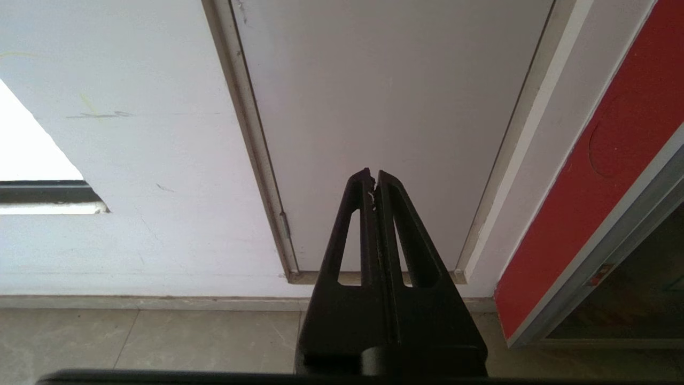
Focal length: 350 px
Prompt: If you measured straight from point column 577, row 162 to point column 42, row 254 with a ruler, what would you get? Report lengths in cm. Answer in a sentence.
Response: Between point column 577, row 162 and point column 42, row 254, the distance is 149.0cm.

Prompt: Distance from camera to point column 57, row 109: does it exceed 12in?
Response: yes

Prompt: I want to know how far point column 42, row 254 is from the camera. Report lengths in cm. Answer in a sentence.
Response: In this image, the depth of point column 42, row 254 is roughly 109.6cm.

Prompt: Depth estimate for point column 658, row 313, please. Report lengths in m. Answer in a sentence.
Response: The estimated depth of point column 658, row 313 from the camera is 0.832m.

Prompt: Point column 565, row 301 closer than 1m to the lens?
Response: yes

